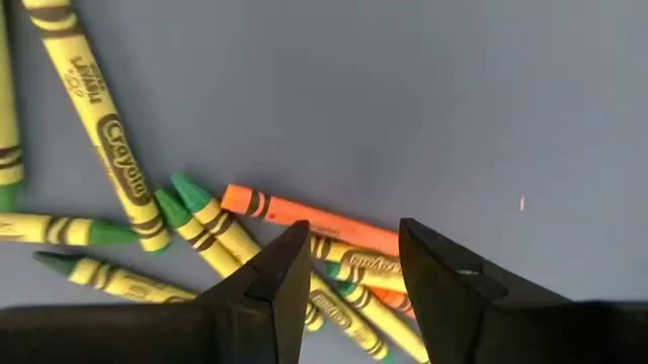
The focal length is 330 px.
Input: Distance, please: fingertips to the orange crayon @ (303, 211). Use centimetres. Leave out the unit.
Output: 1.9
